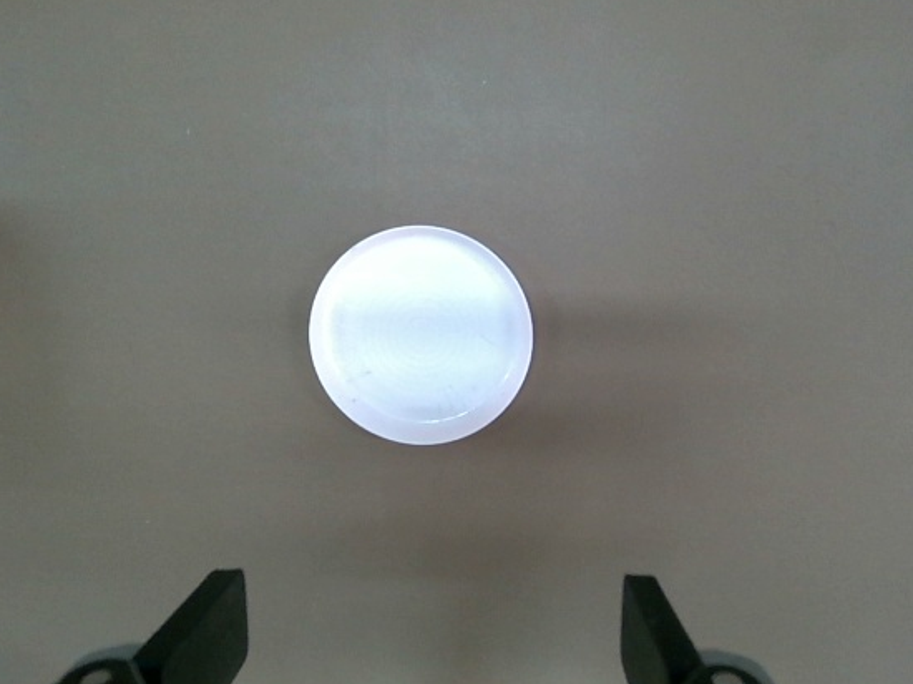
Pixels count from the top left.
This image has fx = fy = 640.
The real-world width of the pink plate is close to 188 millimetres.
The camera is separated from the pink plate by 556 millimetres.
